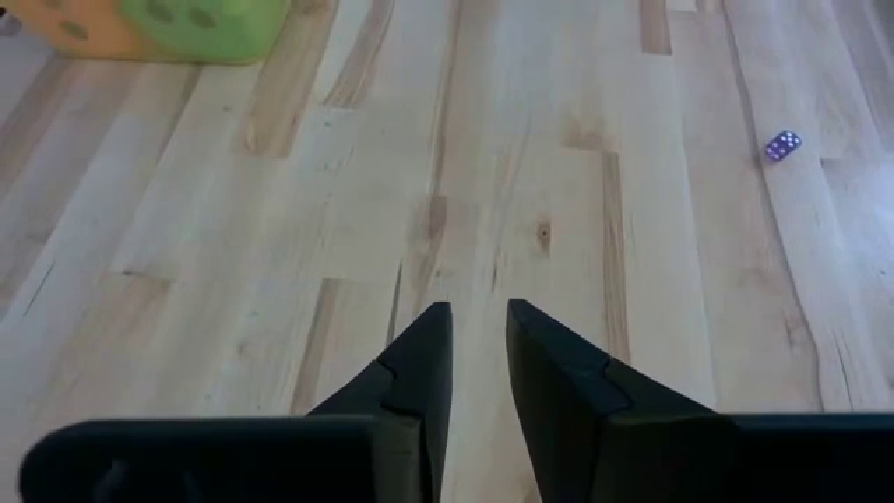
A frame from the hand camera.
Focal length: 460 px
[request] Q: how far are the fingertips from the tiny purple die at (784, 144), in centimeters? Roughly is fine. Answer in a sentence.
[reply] Distance from the claw tips to the tiny purple die at (784, 144) is estimated at 29cm.
